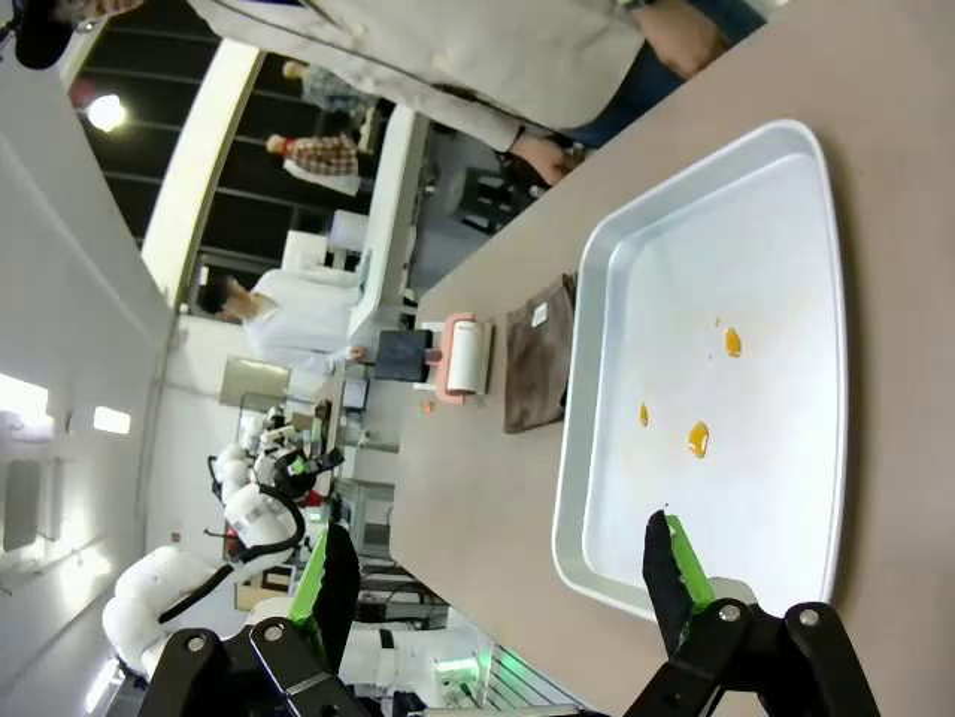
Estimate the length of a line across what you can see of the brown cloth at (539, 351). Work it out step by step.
Actual size ~ 16.3 cm
Opposite edges: (537, 426), (542, 291)
Apparent size = sqrt((542 - 537)**2 + (426 - 291)**2) = 135 px
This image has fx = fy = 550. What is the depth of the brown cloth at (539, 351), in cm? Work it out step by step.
Distance from the camera = focal length * actual size / apparent size = 550 * 16.3 / 135 = 66.4 cm
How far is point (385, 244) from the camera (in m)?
2.041
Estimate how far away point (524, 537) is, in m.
0.618
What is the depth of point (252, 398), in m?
5.800
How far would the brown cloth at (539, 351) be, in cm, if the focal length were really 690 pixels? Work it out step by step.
Distance from the camera = focal length * actual size / apparent size = 690 * 16.3 / 135 = 83.3 cm
